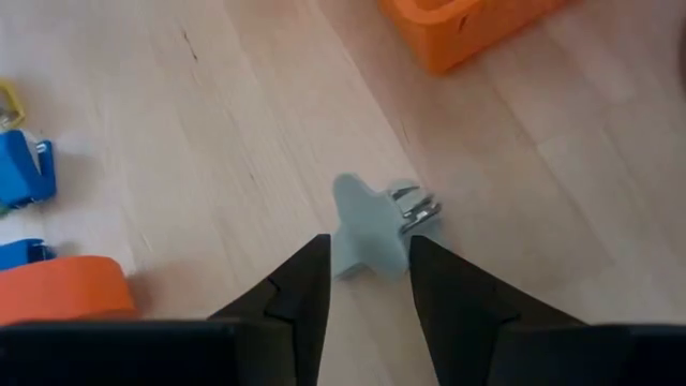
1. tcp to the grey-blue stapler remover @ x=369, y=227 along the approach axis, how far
3.4 cm
